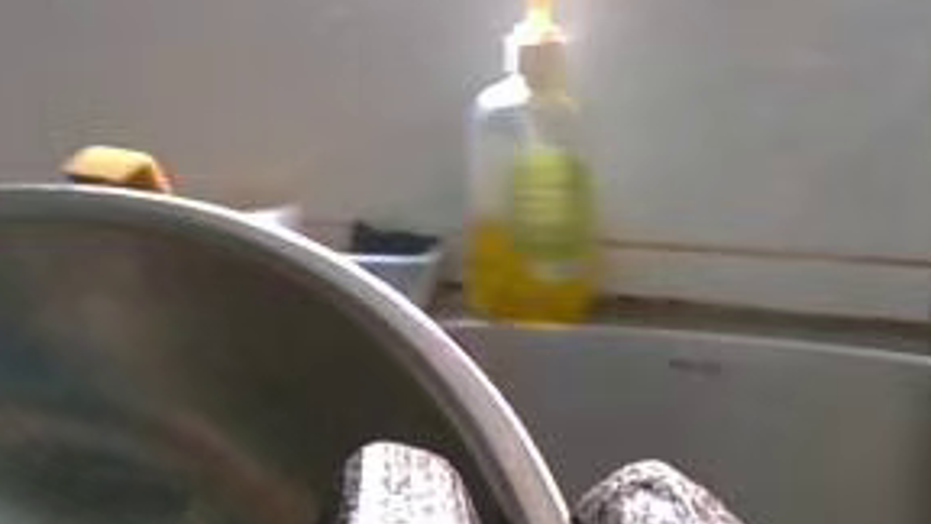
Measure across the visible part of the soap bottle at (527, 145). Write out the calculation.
Real span ≈ 6.3 cm
Edge pixels: (470, 145), (583, 145)
Apparent span = 583 - 470 = 113 px
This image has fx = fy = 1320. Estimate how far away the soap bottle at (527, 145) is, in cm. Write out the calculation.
Depth = focal length × real span / apparent span = 1320 × 6.3 / 113 = 73.6 cm
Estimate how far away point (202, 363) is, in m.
0.160
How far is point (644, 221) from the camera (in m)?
0.768
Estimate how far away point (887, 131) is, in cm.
70.7
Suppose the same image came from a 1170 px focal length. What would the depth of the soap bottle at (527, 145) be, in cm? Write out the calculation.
Depth = focal length × real span / apparent span = 1170 × 6.3 / 113 = 65.2 cm
